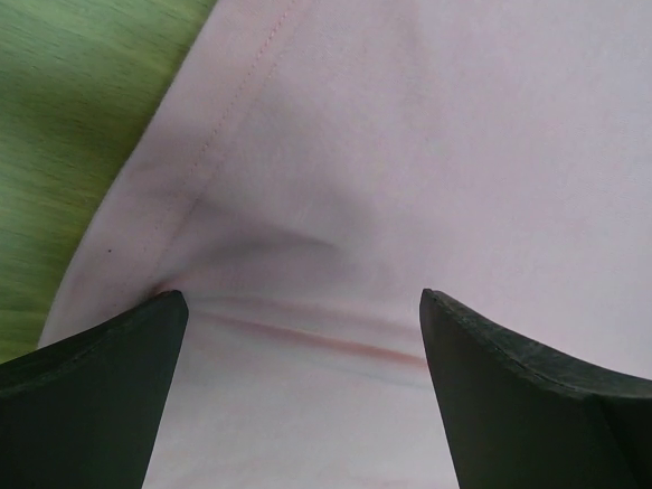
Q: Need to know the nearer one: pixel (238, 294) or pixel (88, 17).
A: pixel (88, 17)
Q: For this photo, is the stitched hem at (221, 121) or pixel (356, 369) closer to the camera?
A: stitched hem at (221, 121)
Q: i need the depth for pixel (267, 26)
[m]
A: 0.13
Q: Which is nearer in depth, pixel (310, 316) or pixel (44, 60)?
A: pixel (44, 60)
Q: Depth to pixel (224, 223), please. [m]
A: 0.15
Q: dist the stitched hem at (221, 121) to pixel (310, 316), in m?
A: 0.08
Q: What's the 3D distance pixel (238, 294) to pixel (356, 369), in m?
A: 0.07
